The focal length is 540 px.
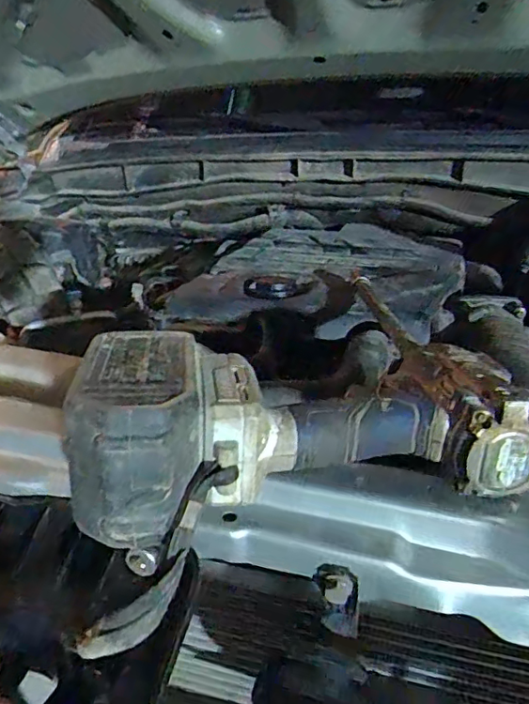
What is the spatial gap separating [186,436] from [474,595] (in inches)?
6.86

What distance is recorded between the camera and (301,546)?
0.30 meters

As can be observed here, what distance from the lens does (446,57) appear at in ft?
2.57

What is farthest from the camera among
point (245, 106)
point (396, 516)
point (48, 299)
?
point (245, 106)

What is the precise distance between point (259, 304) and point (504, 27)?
19.47 inches

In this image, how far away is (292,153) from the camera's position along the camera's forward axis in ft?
3.12

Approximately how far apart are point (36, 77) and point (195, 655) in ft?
3.31

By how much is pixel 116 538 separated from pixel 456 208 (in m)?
0.82

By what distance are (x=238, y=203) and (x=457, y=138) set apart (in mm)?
402

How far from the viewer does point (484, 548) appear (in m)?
0.29

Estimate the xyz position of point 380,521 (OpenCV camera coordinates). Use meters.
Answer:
(0.066, 0.097, 0.309)

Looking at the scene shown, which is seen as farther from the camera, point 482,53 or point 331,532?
point 482,53

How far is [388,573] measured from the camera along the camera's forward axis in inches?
11.46

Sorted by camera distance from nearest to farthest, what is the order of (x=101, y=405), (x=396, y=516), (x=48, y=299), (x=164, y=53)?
(x=101, y=405), (x=396, y=516), (x=48, y=299), (x=164, y=53)

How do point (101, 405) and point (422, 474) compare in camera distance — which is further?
point (422, 474)

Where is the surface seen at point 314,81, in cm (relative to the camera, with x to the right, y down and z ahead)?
(8.6, -46.9, 92.6)

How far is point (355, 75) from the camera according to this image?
0.88 metres

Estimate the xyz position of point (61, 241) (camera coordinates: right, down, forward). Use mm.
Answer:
(-335, -182, 896)

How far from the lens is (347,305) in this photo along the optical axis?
24.08 inches

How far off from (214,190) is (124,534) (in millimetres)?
868

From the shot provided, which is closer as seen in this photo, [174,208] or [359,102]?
[359,102]

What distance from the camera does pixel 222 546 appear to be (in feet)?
1.04

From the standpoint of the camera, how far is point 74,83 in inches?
38.97
